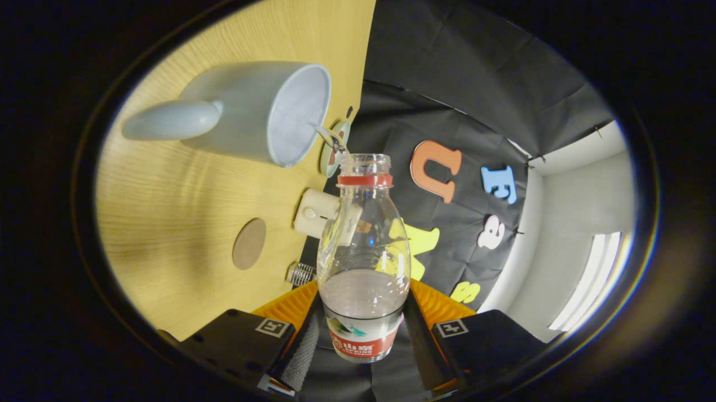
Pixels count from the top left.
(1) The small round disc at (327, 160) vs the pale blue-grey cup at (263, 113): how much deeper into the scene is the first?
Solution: approximately 17.0 in
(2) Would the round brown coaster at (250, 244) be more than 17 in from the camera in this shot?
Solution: no
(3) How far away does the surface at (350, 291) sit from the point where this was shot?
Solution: approximately 3.6 in
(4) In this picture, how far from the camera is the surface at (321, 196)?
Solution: approximately 17.2 in
